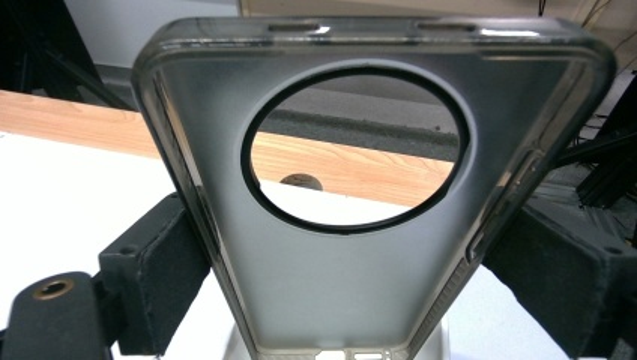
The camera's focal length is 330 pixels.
The estimated depth of the spot at pixel [45, 236] from the camera is 29 centimetres.
From the viewpoint of this photo, the spot at pixel [406, 312] is 12 centimetres away.
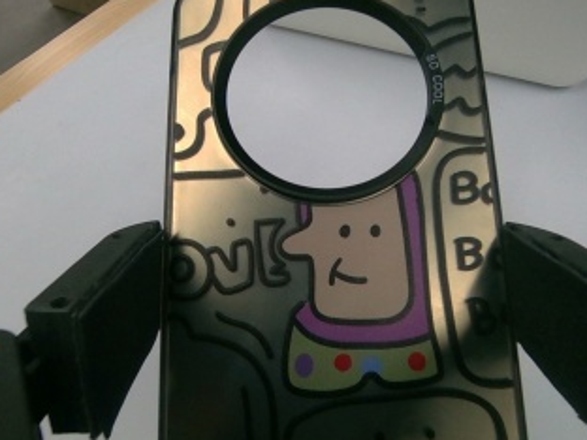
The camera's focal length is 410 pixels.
The estimated depth of the case located at [339, 277] from the camera is 8 centimetres.
From the viewpoint of this photo, the spot at pixel [375, 59] is 32 centimetres away.
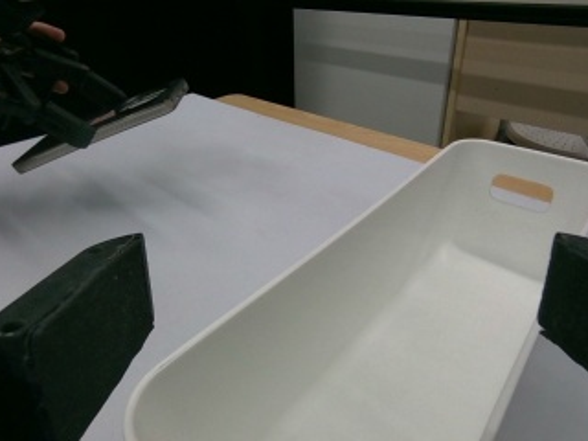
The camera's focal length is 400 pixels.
The estimated depth of the spot at pixel [372, 419] from the camera is 21 centimetres.
From the viewpoint of this photo, the spot at pixel [366, 278] is 24 centimetres away.
